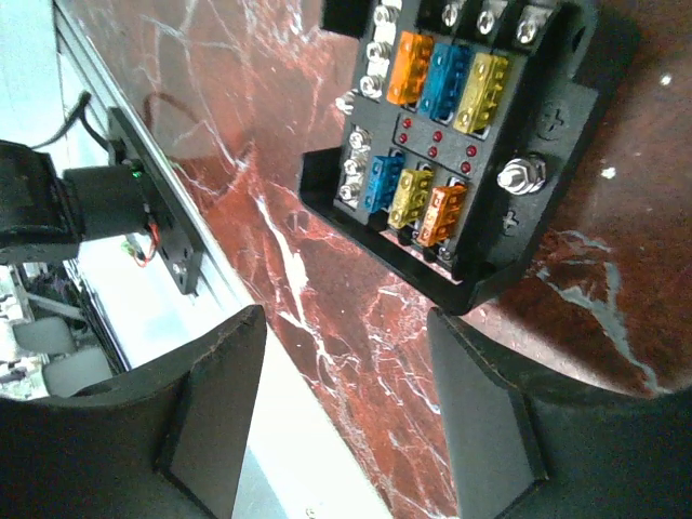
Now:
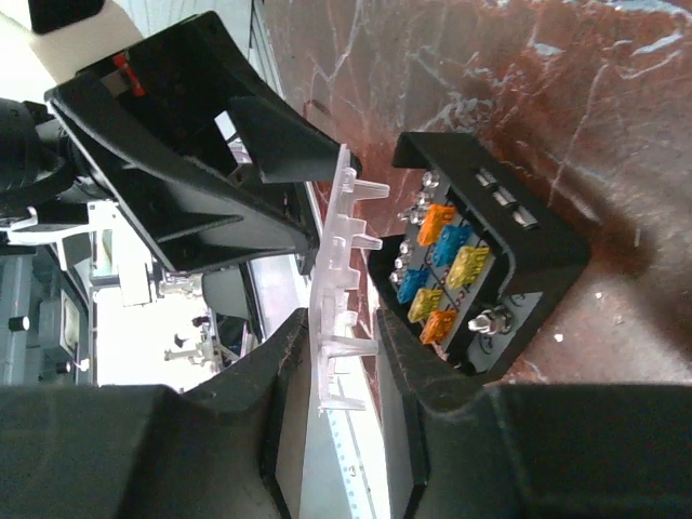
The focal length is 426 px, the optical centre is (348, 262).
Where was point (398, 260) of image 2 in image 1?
[349, 162]
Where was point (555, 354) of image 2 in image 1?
[608, 200]
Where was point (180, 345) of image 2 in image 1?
hidden
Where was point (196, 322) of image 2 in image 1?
hidden
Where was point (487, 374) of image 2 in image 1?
[512, 267]
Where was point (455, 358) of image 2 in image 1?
[467, 261]
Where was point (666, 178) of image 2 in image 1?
out of view
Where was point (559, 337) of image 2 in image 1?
[610, 173]
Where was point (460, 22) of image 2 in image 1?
out of view
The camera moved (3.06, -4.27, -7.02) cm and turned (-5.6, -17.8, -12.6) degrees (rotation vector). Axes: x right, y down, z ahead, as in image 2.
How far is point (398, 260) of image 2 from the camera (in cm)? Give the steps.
Match in image 1: (349, 162)
Lens distortion: small
With the camera's turn undone = (349, 162) rotated by (5.6, 17.8, 12.6) degrees = (516, 128)
Shift in y = 128 - 260 = -132 px
Pixels from centre = 128 - 262 = -134 px
Depth = (focal length × move down - pixels from centre × move ahead) / shift = (426 × (-4.27) - (-134) × (-7.02)) / (-132) = (-1819.02 - 940.68) / (-132) = -2759.7 / (-132) = 20.9 cm
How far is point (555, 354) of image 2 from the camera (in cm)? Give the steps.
Match in image 1: (608, 200)
Lens distortion: small
With the camera's turn undone = (608, 200) rotated by (5.6, 17.8, 12.6) degrees = (864, 226)
Shift in x = 864 - 555 = 309 px
Pixels from centre = 864 - 348 = 516 px
Depth = (focal length × move right - pixels from centre × move ahead) / shift = (426 × 3.06 - 516 × (-7.02)) / 309 = (1303.56 - (-3622.32)) / 309 = 4925.88 / 309 = 15.9 cm
